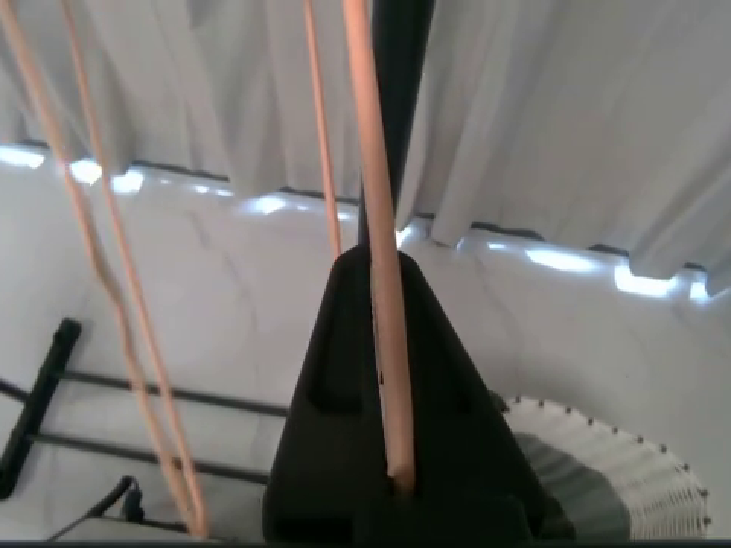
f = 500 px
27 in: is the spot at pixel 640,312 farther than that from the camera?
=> Yes.
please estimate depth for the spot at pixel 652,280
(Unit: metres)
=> 1.32
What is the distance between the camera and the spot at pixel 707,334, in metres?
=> 1.27
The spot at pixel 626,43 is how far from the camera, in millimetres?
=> 841
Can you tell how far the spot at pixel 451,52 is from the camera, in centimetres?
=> 89
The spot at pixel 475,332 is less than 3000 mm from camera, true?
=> Yes.
